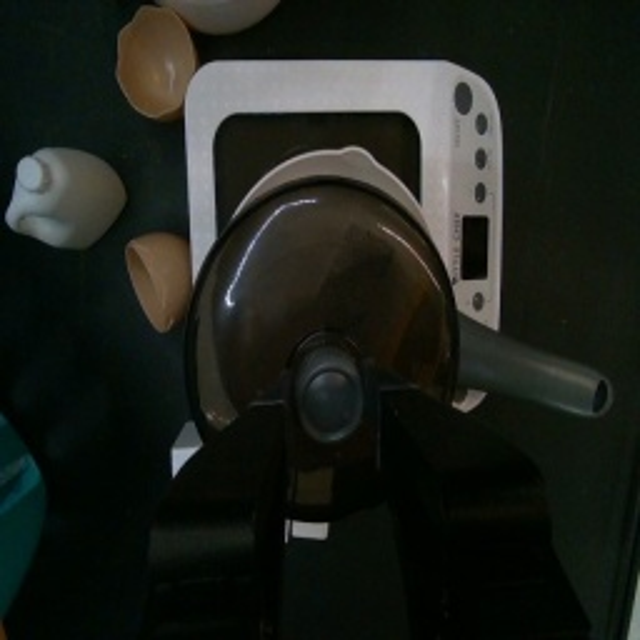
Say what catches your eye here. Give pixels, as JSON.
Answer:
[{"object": "lid", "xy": [326, 313]}]

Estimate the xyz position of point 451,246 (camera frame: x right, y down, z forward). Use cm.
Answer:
(7.7, -3.4, 23.2)

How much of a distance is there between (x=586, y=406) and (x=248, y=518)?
21.1 cm

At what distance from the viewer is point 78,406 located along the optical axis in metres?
0.259

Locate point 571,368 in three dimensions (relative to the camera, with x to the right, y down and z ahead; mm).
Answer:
(137, 19, 212)

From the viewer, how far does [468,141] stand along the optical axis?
0.753 ft

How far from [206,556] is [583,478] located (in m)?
0.313

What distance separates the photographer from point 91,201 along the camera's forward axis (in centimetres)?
21.2

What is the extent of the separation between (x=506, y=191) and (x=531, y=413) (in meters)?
0.120

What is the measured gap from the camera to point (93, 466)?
0.868 ft

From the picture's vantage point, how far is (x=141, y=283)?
9.46 inches

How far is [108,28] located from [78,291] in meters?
0.123

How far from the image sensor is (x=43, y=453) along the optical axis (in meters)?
0.261

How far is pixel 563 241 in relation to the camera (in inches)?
10.50

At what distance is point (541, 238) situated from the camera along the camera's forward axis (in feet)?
0.871
